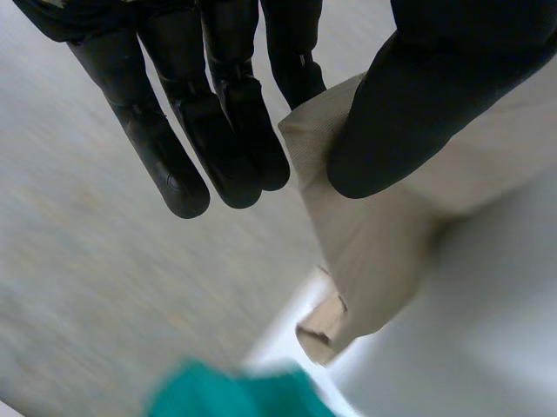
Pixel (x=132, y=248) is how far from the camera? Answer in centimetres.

around 59.2 centimetres

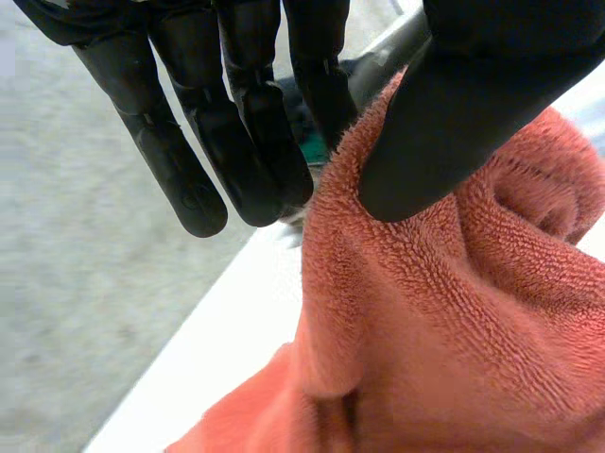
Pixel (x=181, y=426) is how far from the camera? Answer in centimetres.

around 42.6 centimetres

